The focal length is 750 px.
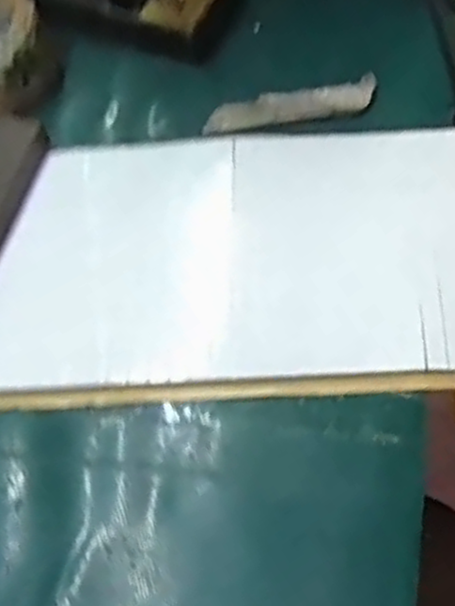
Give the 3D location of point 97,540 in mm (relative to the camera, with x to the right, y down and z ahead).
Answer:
(-62, 114, 355)

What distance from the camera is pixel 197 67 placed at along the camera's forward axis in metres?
0.506

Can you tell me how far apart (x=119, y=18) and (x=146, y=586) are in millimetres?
341

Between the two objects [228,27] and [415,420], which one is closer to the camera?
[415,420]

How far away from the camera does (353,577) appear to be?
0.335 meters

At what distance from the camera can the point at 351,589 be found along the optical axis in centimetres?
33.2

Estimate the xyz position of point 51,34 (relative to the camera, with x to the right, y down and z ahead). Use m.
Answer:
(-0.107, -0.165, 0.510)

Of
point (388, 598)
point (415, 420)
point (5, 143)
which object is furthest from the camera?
point (5, 143)

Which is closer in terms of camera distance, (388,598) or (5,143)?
(388,598)

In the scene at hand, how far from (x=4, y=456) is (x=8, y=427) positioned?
0.052 ft

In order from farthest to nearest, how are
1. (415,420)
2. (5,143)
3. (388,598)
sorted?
(5,143)
(415,420)
(388,598)

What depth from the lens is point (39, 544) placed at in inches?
14.08

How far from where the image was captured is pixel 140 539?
0.352 meters

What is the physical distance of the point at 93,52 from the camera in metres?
0.513

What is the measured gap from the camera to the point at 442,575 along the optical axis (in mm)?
964

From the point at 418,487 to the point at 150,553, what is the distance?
0.434 feet

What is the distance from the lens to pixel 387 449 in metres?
0.361

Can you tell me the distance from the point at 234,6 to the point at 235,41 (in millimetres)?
21

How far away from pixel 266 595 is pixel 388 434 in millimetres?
98

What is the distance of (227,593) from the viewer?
33.4 centimetres

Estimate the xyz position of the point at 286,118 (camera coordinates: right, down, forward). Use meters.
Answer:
(0.037, -0.109, 0.469)

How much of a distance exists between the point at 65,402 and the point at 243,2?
279mm

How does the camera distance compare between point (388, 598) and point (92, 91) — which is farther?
point (92, 91)
